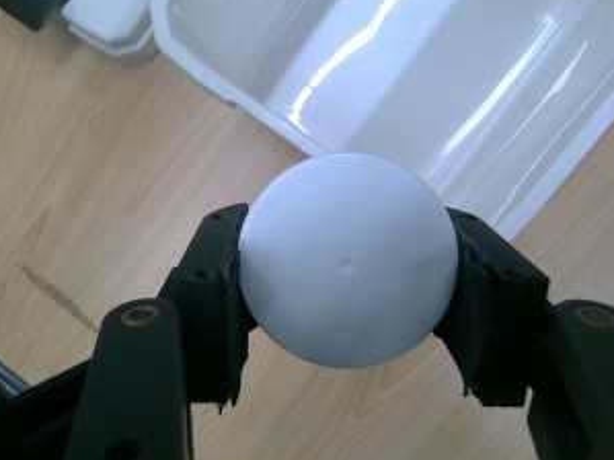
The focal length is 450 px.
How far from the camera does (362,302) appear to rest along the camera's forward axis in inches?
3.48

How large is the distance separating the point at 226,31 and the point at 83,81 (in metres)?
0.120

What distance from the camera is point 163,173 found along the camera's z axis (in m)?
0.318

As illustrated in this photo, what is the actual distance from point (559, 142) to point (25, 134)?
0.375m

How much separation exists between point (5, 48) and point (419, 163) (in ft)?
1.031

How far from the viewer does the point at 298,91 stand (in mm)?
304

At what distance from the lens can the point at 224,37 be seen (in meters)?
0.281

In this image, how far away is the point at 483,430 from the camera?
0.310m

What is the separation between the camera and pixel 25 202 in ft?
1.083

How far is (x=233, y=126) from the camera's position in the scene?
0.311m

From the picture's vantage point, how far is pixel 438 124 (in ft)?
0.976

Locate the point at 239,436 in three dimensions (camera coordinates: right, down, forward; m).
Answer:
(-0.050, 0.153, 0.326)

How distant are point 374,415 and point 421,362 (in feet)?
0.168

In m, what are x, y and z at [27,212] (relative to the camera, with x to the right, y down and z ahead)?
(-0.212, -0.013, 0.330)
